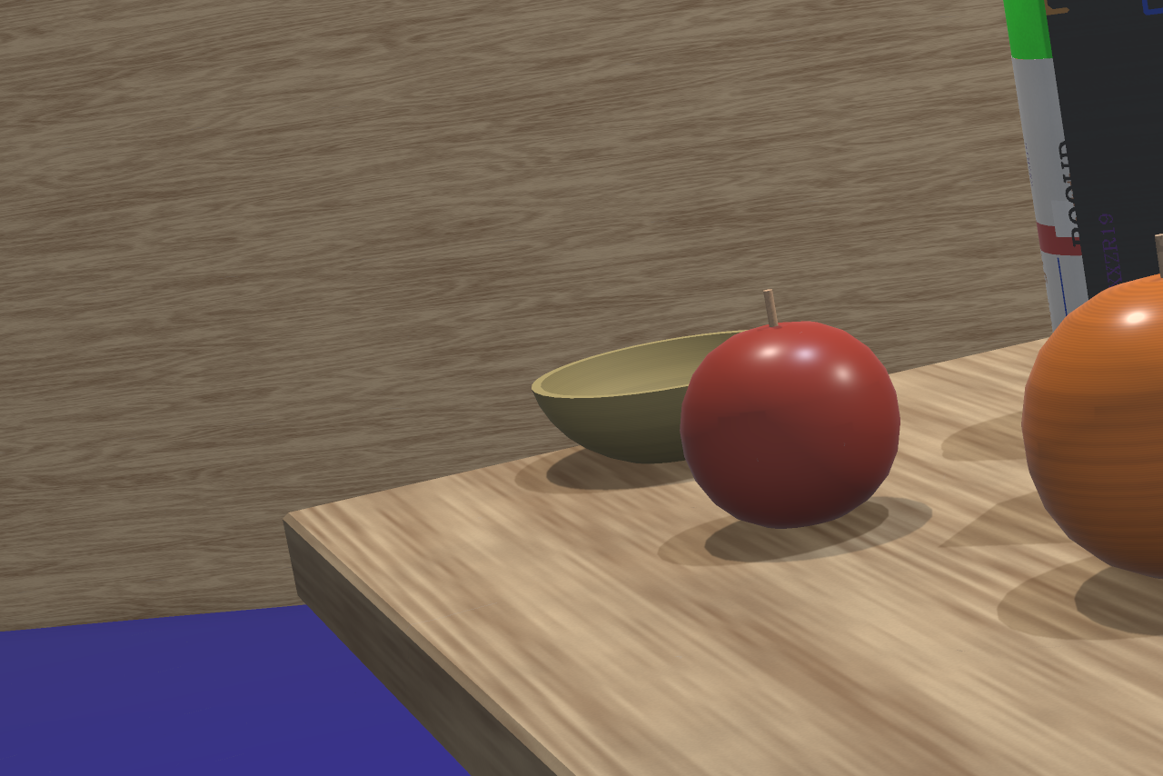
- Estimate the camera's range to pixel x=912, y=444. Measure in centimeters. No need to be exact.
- 94 centimetres.
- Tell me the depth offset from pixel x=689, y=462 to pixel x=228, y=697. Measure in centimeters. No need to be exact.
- 330 centimetres.
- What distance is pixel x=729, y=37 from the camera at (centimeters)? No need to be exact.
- 420 centimetres.
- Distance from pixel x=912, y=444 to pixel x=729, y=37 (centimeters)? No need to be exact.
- 329 centimetres.
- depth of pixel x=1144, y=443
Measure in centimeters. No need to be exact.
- 71 centimetres.
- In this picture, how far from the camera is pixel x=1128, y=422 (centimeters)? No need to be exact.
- 71 centimetres.
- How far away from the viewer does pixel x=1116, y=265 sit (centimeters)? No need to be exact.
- 83 centimetres.
